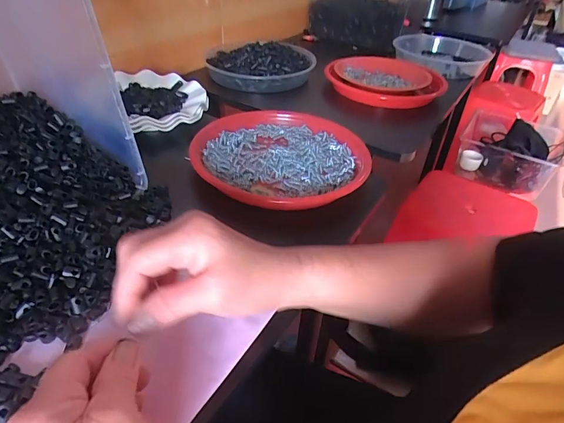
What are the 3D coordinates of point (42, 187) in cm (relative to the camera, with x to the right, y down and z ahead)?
(-23.8, -2.4, 38.5)

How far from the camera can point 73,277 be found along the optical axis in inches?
13.66

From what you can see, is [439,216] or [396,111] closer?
[396,111]

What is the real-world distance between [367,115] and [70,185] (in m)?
0.555

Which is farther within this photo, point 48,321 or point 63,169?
point 63,169

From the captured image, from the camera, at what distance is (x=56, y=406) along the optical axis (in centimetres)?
18.8

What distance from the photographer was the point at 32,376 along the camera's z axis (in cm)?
28.3

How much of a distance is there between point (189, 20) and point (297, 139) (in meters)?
0.394

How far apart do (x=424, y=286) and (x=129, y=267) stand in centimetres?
23.0

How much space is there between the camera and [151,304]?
0.263 m

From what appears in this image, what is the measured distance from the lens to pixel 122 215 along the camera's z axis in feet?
1.338

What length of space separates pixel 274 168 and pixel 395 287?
260mm

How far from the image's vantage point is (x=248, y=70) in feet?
2.421

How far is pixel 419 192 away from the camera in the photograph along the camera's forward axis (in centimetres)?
94.7

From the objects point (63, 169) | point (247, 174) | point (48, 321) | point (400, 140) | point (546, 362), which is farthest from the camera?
point (400, 140)

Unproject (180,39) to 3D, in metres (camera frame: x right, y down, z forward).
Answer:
(-0.220, -0.372, 0.840)

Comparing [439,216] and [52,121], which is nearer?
[52,121]

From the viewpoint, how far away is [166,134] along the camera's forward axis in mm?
573

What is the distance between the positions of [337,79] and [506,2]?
175.9cm

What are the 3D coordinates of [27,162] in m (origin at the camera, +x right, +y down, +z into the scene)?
(-0.256, -0.049, 0.391)

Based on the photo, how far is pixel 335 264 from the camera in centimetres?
30.2

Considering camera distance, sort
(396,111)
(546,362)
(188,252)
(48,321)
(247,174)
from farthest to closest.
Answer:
(396,111) > (247,174) > (48,321) > (188,252) > (546,362)

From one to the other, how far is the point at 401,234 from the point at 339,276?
65.3cm
